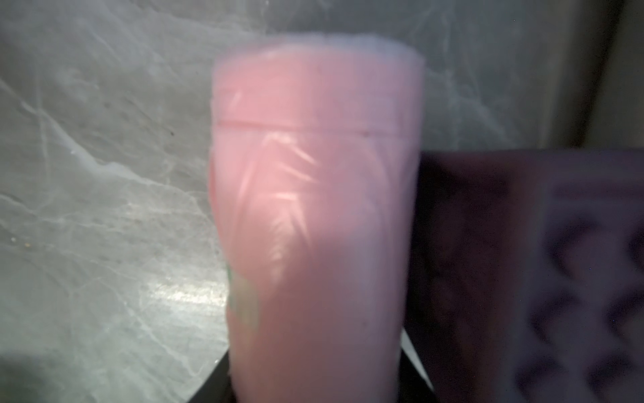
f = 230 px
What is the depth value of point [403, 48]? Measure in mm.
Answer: 75 mm.
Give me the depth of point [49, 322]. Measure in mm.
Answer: 97 mm.
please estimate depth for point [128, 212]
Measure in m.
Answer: 0.089 m.
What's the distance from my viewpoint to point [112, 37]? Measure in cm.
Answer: 7.7 cm.
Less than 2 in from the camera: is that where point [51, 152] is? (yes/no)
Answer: No.
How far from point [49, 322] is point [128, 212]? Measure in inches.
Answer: 2.4 in.
